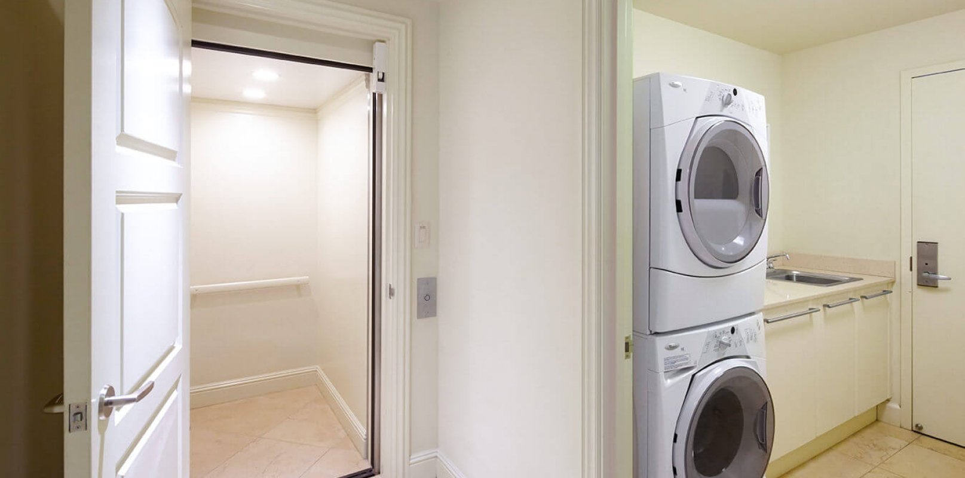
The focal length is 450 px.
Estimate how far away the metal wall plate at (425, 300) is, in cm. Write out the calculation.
Opposite edges: (426, 277), (426, 318)
True size ≈ 19.5 cm
Size in pixels = 318 − 277 = 41 px
Distance = focal length × true size ÷ size in pixels = 450 × 19.5 ÷ 41 = 214.0 cm
